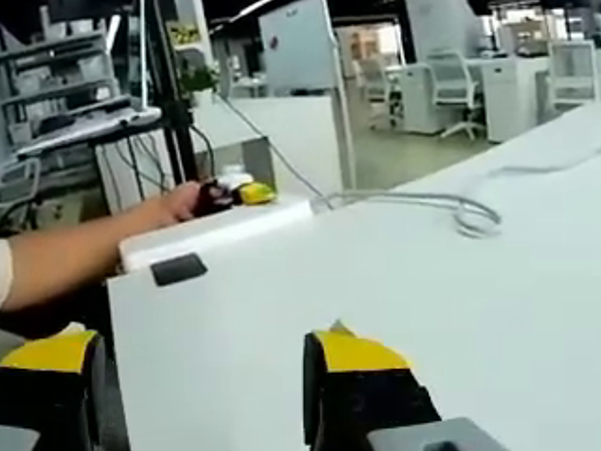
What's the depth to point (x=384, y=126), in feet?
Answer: 15.9 ft.
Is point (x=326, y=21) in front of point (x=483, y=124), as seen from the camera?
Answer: Yep.
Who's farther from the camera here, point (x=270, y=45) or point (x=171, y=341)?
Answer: Point (x=270, y=45).
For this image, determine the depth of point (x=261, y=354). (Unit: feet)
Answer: 0.8 ft.
